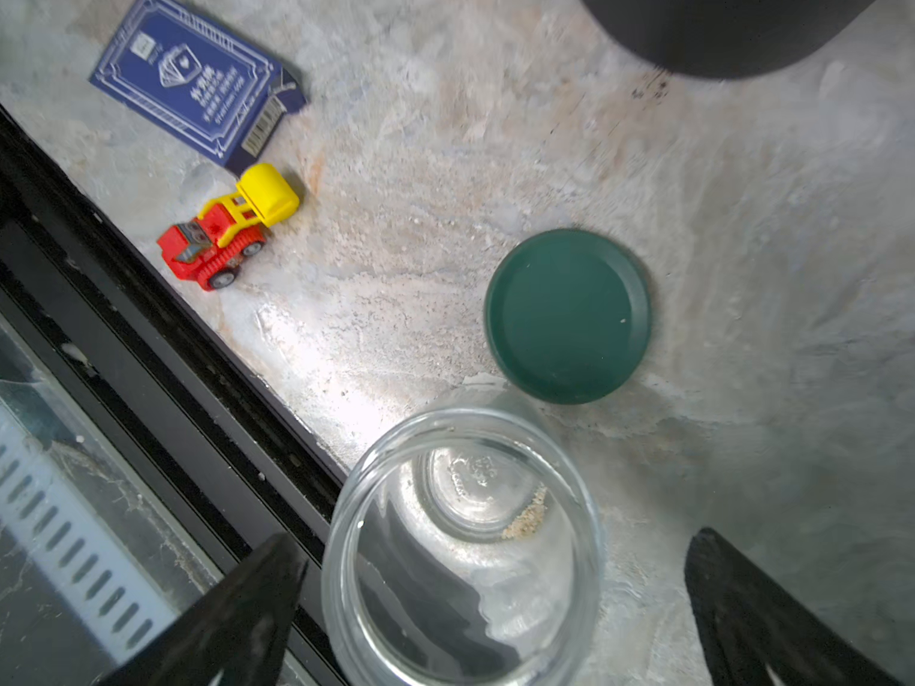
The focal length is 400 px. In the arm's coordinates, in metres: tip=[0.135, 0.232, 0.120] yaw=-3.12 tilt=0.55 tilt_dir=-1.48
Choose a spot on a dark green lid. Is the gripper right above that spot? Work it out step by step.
Dark green lid: at (567, 294)
Spot straight below the gripper: (495, 444)
Error right in the image ≈ 0.035 m
Error up in the image ≈ 0.072 m
Image right, in the arm's axes = (cos(yaw), sin(yaw)) = (cos(-3.12), sin(-3.12)) = (-1.000, -0.022)
Image up, in the arm's axes = (-sin(yaw), cos(yaw)) = (0.022, -1.000)
Move = error right * image right + error up * image up = 0.035 * (-1.000, -0.022) + 0.072 * (0.022, -1.000) = (-0.033, -0.073) m
Goal = tip + move = (0.135, 0.232) + (-0.033, -0.073) = (0.102, 0.159) m
Distance to move = sqrt((-0.033)^2 + (-0.073)^2) = 0.080 m
Lined up (within 0.02 m)? 0.080 >= 0.02, so no
